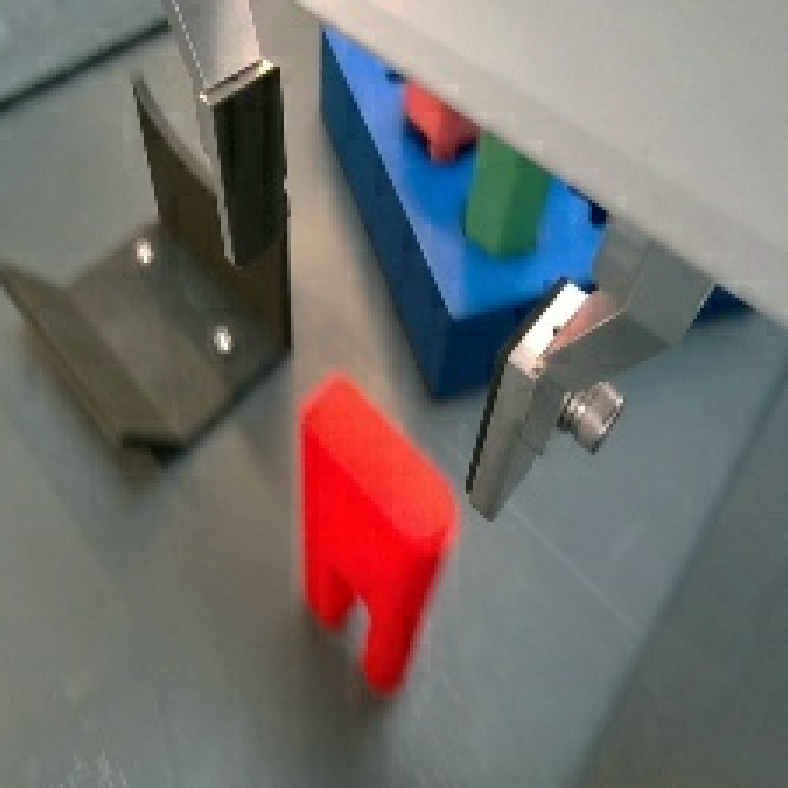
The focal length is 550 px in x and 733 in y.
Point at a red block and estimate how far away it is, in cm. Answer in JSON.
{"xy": [379, 520], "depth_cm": 15.7}
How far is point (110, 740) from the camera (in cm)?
22.0
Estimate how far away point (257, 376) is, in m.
0.300
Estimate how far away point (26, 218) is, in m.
0.358
